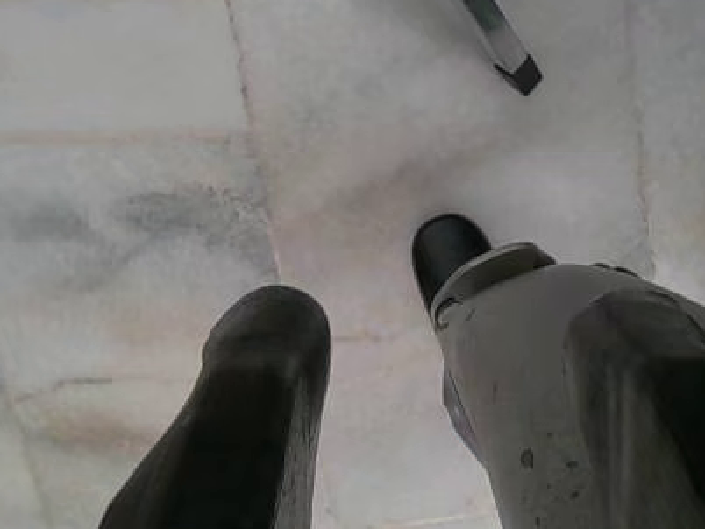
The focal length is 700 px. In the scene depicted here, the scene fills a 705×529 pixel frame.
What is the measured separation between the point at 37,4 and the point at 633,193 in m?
0.505

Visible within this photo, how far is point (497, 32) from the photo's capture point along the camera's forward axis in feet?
1.628

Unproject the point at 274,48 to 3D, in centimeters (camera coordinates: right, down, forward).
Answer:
(-6.1, -17.1, 57.3)

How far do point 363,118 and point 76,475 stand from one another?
16.27 inches

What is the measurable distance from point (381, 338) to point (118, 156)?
10.50 inches

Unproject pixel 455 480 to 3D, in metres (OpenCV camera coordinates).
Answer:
(0.091, 0.193, 0.615)

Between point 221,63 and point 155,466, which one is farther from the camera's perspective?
point 221,63

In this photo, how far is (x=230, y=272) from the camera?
0.606 meters

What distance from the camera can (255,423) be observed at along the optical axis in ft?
0.222

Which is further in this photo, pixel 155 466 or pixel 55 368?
pixel 55 368

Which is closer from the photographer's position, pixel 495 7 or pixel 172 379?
pixel 495 7

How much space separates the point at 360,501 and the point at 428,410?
10.7 cm

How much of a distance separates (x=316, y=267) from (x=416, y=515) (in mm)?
242

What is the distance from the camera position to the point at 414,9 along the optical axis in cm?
55.8

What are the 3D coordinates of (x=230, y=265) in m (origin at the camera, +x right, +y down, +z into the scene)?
(-0.102, 0.002, 0.606)

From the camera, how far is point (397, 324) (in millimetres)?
600

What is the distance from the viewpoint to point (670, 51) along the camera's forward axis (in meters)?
0.549

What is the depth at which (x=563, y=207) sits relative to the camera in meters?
0.573

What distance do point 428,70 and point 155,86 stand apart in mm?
221

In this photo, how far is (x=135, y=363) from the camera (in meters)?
0.627

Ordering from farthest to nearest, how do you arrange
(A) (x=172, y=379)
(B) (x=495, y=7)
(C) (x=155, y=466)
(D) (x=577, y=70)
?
(A) (x=172, y=379) → (D) (x=577, y=70) → (B) (x=495, y=7) → (C) (x=155, y=466)

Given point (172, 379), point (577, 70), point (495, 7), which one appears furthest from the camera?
point (172, 379)

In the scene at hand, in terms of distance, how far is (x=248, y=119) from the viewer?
1.918 ft
